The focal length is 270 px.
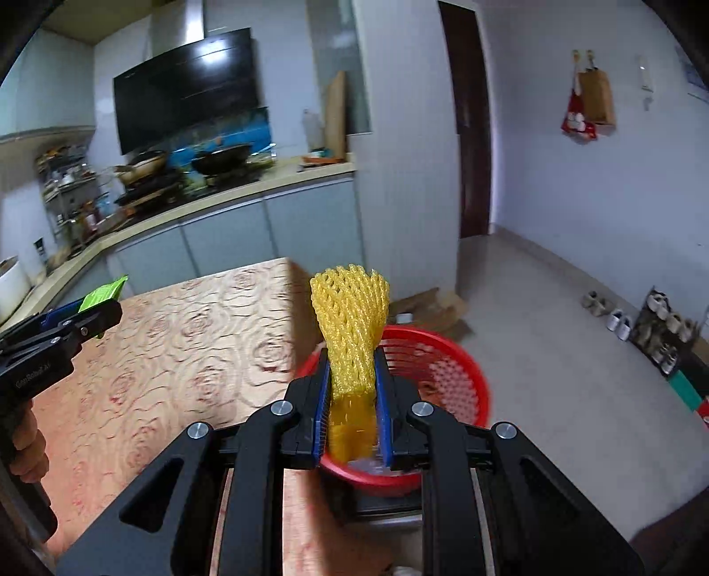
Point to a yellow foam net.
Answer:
[349, 330]

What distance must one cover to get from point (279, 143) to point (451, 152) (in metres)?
0.993

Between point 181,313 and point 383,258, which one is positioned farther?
point 383,258

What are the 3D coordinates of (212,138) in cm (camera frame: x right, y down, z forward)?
(-78.6, -86.1, 121.2)

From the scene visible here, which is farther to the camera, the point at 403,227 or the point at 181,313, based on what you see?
the point at 403,227

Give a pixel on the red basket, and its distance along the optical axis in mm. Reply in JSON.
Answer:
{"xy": [448, 354], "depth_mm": 313}

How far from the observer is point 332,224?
3.709ft

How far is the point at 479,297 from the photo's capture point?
144.0 centimetres

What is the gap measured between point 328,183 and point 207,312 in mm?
789

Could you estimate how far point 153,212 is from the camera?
939mm

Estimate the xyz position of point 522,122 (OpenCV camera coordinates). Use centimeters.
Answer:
(123.3, -122.2, 140.2)

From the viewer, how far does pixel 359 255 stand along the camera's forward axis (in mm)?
1250

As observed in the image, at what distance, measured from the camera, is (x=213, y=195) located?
938mm

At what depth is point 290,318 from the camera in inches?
15.10

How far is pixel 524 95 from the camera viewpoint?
1.251 meters

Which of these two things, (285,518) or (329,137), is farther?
(329,137)

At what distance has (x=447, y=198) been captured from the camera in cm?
92.5

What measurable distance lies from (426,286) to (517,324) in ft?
1.896

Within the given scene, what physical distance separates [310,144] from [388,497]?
1566 millimetres
